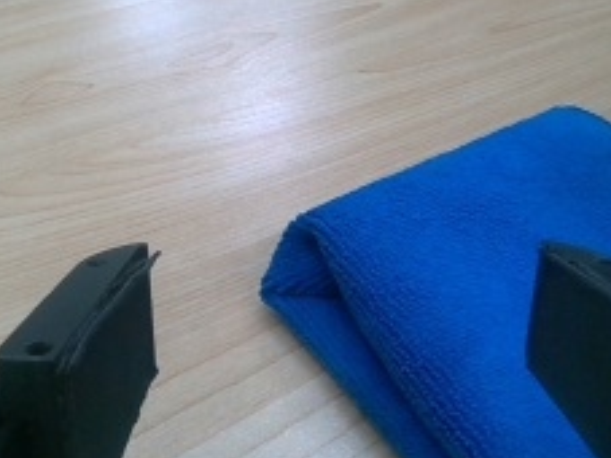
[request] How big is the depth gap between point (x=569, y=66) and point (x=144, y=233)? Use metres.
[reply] Estimated 0.106 metres.
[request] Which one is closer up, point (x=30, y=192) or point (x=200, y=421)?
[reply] Looks like point (x=200, y=421).
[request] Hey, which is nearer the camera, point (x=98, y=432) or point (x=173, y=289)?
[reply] point (x=98, y=432)
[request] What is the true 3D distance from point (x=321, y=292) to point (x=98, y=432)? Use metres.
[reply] Approximately 0.106 metres.
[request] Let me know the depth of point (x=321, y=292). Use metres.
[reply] Approximately 0.173 metres.
